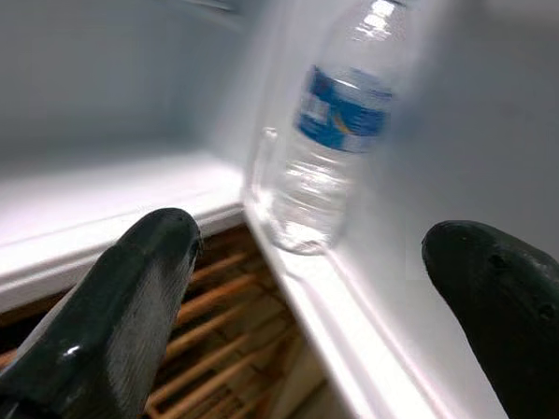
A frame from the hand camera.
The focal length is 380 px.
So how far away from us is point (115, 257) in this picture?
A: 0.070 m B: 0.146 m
A: 0.070 m
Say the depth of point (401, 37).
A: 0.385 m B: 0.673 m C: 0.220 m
C: 0.220 m
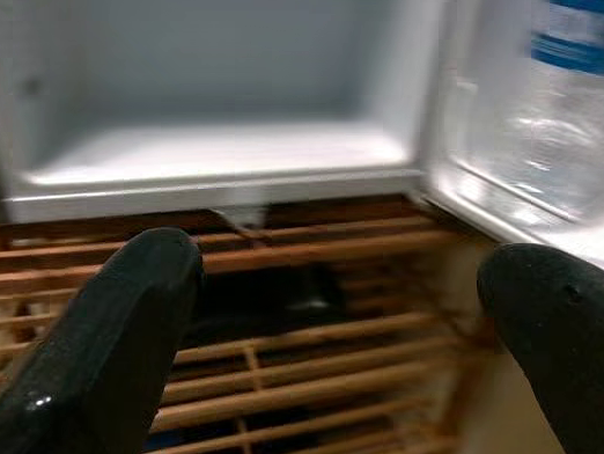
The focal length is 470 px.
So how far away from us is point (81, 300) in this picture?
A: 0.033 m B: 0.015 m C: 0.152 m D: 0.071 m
D: 0.071 m
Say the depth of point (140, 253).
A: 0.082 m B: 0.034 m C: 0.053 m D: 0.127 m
A: 0.082 m
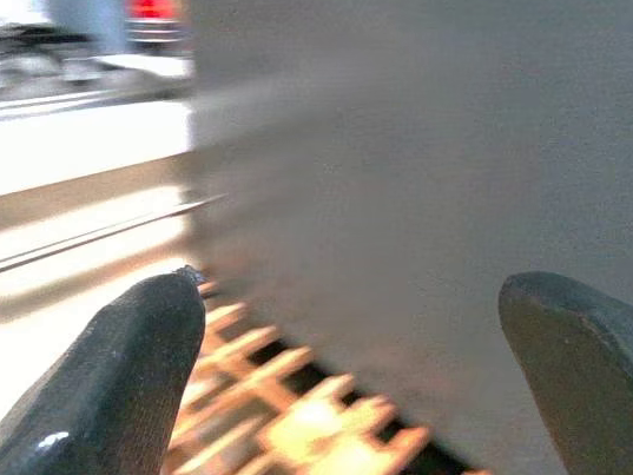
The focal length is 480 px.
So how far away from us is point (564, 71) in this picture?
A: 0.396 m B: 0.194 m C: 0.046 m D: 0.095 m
B: 0.194 m
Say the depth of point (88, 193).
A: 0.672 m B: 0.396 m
B: 0.396 m
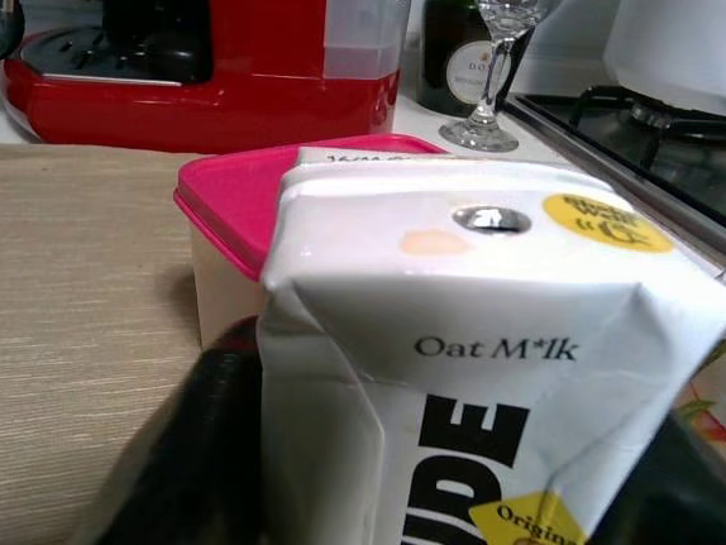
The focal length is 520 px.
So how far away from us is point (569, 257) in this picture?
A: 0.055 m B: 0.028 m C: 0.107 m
A: 0.055 m
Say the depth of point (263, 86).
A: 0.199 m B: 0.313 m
B: 0.313 m
